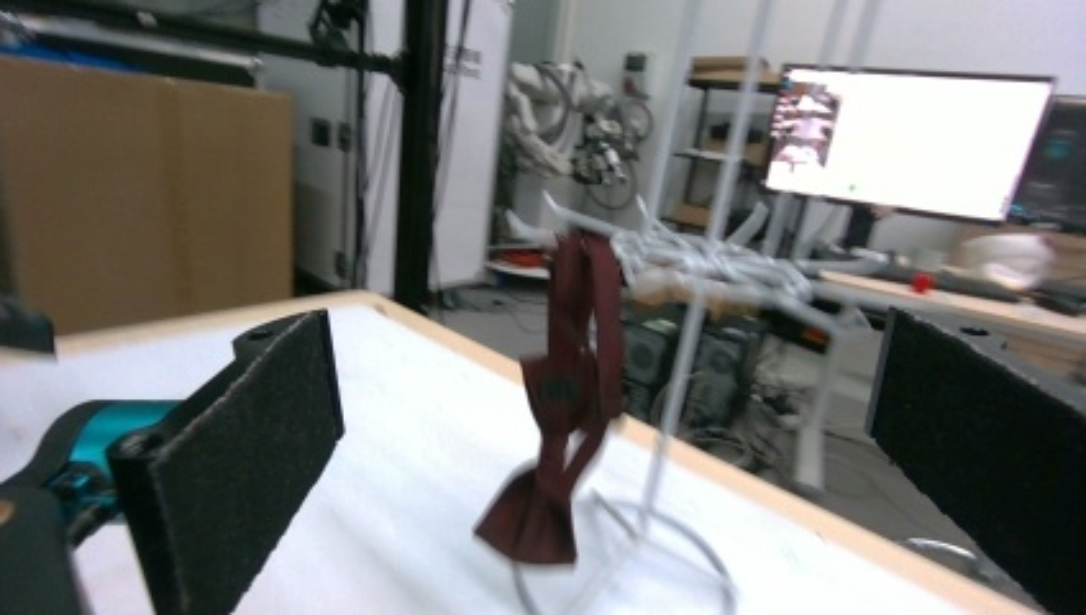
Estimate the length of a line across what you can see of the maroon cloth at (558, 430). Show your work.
Physical span ≈ 16.3 cm
Edges: (524, 562), (608, 245)
Span in pixels = √((608 - 524)² + (562 - 245)²) = 328 px
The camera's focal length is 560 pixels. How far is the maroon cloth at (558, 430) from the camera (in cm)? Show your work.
Depth = focal length · physical span / span in pixels = 560 · 16.3 / 328 = 27.8 cm
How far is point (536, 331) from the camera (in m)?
2.620
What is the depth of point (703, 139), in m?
3.290
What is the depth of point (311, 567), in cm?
32.4
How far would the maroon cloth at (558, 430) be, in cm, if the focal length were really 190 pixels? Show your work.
Depth = focal length · physical span / span in pixels = 190 · 16.3 / 328 = 9.4 cm
